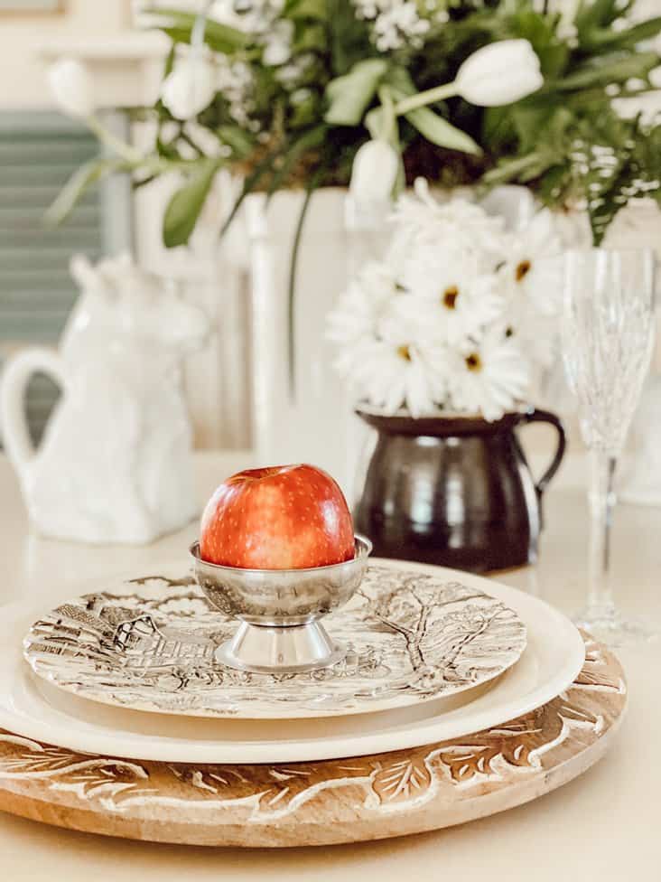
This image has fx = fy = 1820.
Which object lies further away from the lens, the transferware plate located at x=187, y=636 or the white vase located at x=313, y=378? The white vase is the more distant one.
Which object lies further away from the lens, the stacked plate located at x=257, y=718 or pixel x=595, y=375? Pixel x=595, y=375 is the more distant one.
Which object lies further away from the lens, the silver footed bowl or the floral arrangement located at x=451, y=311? The floral arrangement is the more distant one.
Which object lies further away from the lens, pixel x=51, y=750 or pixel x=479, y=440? Pixel x=479, y=440 is the more distant one.
